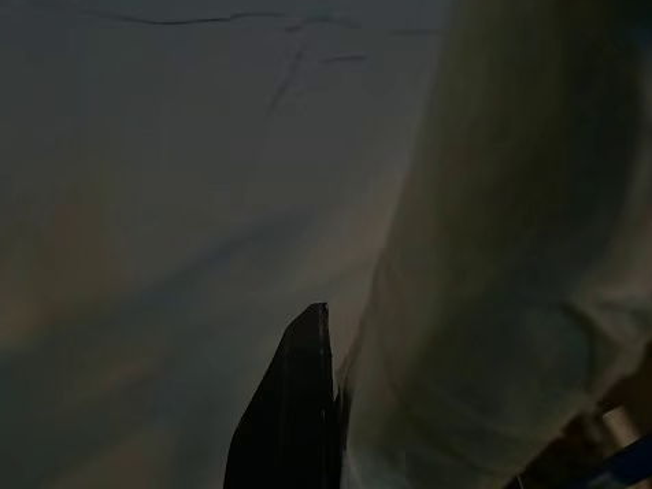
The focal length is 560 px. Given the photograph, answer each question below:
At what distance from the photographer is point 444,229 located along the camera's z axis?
0.175 feet

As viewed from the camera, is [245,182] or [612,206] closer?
[612,206]

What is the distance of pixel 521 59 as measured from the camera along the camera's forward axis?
0.046 meters

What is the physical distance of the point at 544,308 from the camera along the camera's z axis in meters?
0.052

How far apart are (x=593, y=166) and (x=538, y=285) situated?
11mm

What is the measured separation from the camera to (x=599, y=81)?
0.045 m

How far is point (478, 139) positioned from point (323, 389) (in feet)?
0.135

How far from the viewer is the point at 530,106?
0.156ft

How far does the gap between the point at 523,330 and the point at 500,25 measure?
27 mm

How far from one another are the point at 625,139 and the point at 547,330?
0.061 feet

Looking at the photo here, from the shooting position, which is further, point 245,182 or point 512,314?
point 245,182

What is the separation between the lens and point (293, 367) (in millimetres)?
81

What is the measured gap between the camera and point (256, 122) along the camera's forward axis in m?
0.145

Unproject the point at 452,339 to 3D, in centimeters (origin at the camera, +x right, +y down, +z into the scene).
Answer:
(1.2, 0.9, 5.4)

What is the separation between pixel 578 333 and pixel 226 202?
0.402 feet

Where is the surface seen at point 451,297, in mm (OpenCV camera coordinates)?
(12, 5, 53)

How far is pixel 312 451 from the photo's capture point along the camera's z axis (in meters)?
0.067

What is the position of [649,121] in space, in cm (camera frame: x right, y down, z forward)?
(2.7, -1.0, 4.8)

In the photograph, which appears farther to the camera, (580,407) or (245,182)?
(245,182)

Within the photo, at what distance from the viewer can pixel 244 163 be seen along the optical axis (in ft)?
0.505
